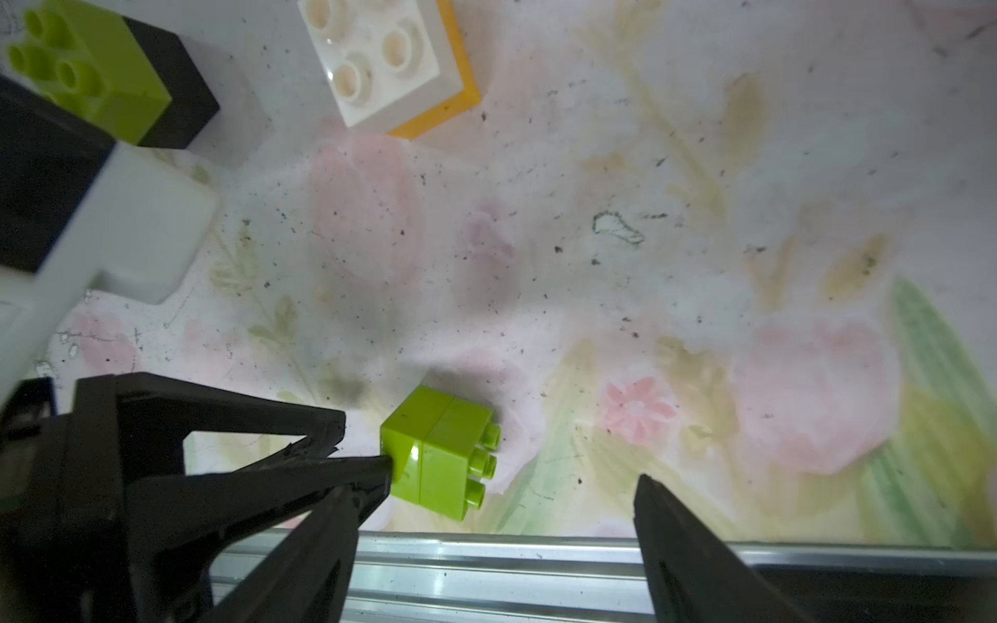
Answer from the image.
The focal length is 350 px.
Prompt: If I nudge the lime green studded plastic brick near (81,57) away from the lime green lego brick near (406,427), which way does it travel in the photo, right or left?
A) left
B) right
Response: A

Prompt: To separate the lime green studded plastic brick near (81,57) from the lime green lego brick near (406,427) by inserting the gripper between them, on which side of the lime green studded plastic brick near (81,57) does it enter in the image, right or left?
A) right
B) left
Response: A

Prompt: With pixel rows counted downward from the top edge, which has the smaller row number, the lime green studded plastic brick near (81,57) or the lime green lego brick near (406,427)?
A) the lime green lego brick
B) the lime green studded plastic brick
Response: B

